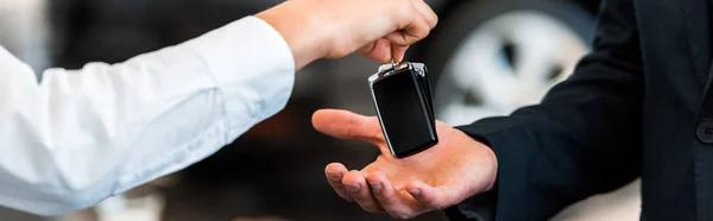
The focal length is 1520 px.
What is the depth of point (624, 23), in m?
1.594
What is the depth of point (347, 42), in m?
1.219
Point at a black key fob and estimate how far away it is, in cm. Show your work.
Position in the image: (404, 107)
Edges: (396, 64), (415, 153)
Size in pixels = √((415 − 396)² + (153 − 64)²) = 91 px
Actual size ≈ 7.8 cm
Depth = focal length × actual size ÷ size in pixels = 1520 × 7.8 ÷ 91 = 130.3 cm
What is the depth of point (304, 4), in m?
1.202
